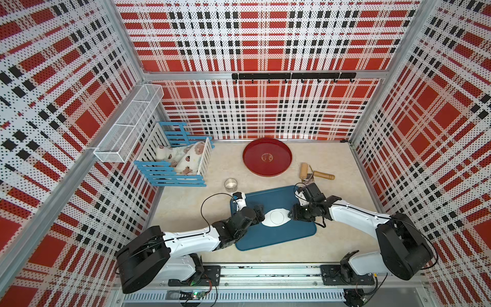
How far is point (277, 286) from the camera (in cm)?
73.3
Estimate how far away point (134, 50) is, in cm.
82.6
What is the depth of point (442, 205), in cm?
68.0
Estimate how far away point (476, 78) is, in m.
0.571
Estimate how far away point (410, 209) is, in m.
0.816
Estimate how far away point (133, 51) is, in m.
0.825
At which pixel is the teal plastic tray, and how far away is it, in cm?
(232, 209), 93.4 cm
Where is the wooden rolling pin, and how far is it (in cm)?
(306, 173), 105.3 cm
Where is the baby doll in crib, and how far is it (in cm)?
(185, 159), 105.8 cm
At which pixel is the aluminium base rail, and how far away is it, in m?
(225, 283), 0.732 m
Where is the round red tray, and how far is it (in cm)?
(270, 157), 114.3 cm
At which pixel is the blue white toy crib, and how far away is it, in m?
(166, 156), 1.054 m
